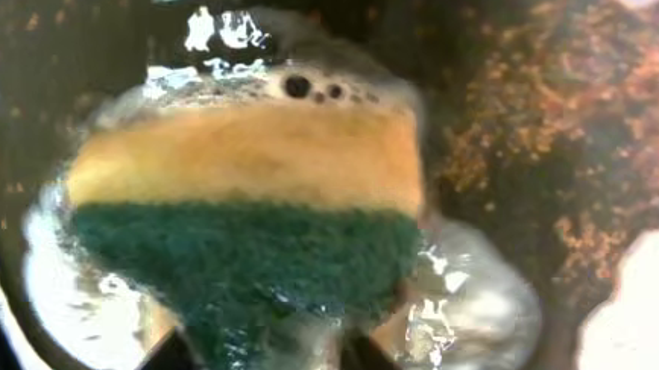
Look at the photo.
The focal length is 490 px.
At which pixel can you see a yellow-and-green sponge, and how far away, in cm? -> (240, 217), 7 cm
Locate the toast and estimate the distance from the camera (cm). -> Not in this picture
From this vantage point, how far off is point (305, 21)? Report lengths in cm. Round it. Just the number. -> 8
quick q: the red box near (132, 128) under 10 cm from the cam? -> Not found
